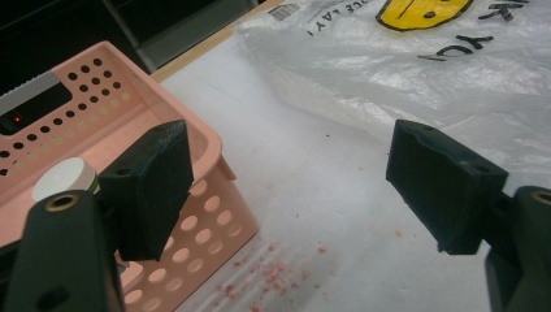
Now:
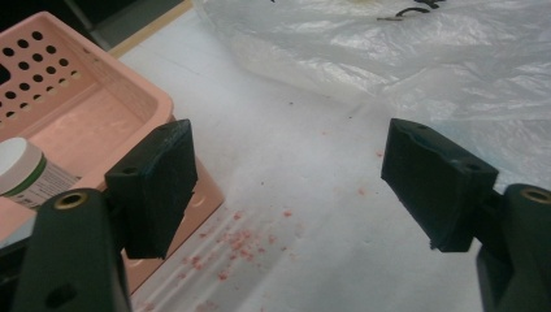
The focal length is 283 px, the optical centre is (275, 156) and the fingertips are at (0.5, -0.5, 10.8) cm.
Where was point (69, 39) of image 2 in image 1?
[123, 65]
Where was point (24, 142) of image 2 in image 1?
[81, 162]
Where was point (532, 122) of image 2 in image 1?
out of view
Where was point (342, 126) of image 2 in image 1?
[380, 163]
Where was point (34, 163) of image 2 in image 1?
[89, 181]
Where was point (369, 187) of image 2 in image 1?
[407, 230]
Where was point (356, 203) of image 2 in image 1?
[393, 245]
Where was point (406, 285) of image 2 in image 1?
out of view
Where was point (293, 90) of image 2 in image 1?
[329, 123]
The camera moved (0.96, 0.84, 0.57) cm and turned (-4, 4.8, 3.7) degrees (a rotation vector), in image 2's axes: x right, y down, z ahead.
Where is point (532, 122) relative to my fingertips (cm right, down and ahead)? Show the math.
Match in image 1: out of view, so can't triangulate
Estimated depth ≈ 16.4 cm
Right of the camera = (x - centre x) × depth / focal length = (532 - 275) × 16.4 / 283 = 14.9 cm
Down from the camera = (y - centre y) × depth / focal length = (122 - 156) × 16.4 / 283 = -2.0 cm
Offset = (right, down, depth) - fingertips = (14.9, -2.0, 16.4) - (0.5, -0.5, 10.8) = (14.4, -1.5, 5.6) cm
Between the fingers? no
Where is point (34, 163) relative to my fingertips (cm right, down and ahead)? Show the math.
Match in image 1: (89, 181)
Lens distortion: small
Without the rotation = (89, 181) rotated by (4, -4.8, -3.7) degrees = (56, 176)
Disparity in x = 56 - 34 = 22 px
Pixels from centre = 56 - 275 = -219 px
Depth = (focal length × move right - pixels from centre × move ahead) / disparity = (283 × 0.96 - (-219) × 0.57) / 22 = (271.68 - (-124.83)) / 22 = 396.51 / 22 = 18.0 cm
Right of the camera ≈ -15.5 cm
Down from the camera ≈ 0.4 cm
Offset = (right, down, depth) - fingertips = (-15.5, 0.4, 18.0) - (0.5, -0.5, 10.8) = (-16.0, 0.9, 7.2) cm
Between the fingers? no
